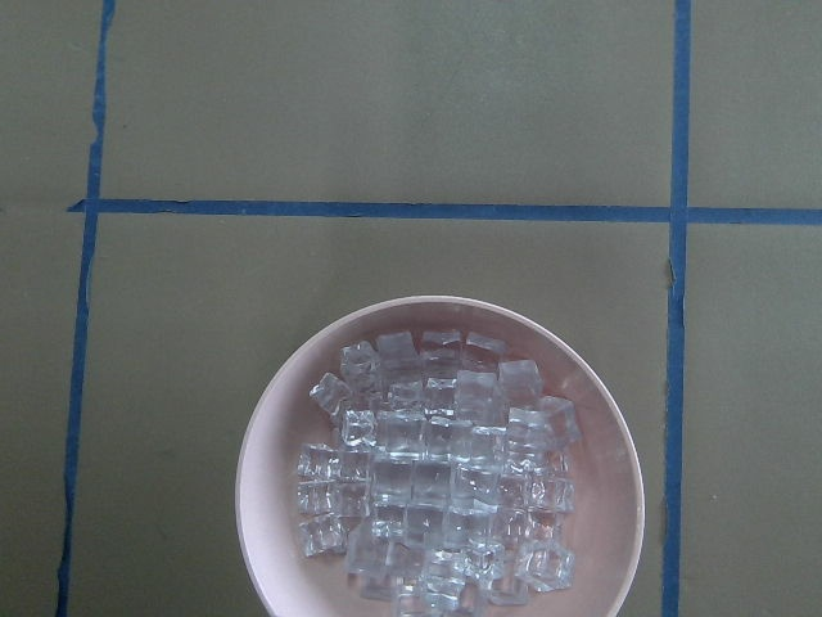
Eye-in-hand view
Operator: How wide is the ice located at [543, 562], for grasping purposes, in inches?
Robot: Roughly 1.2 inches.
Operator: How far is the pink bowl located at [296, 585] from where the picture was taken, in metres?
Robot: Roughly 0.327 metres.
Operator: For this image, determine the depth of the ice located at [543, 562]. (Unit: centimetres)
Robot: Roughly 33.6 centimetres.
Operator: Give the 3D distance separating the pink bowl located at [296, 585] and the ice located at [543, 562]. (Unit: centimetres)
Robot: Roughly 13.9 centimetres.
